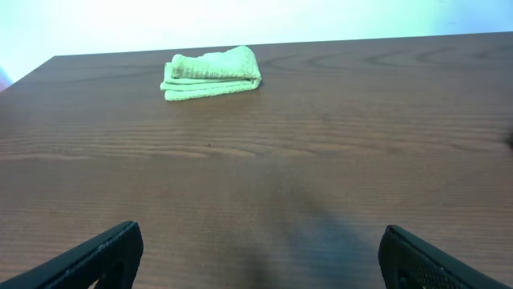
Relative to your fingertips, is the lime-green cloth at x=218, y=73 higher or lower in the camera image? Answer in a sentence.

The lime-green cloth at x=218, y=73 is higher in the camera image.

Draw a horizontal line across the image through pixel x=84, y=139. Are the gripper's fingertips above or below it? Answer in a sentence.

In the image, the gripper's fingertips are below pixel x=84, y=139.

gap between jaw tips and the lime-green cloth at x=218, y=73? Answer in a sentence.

Measured at the fingertips, my distance to the lime-green cloth is 362 mm.

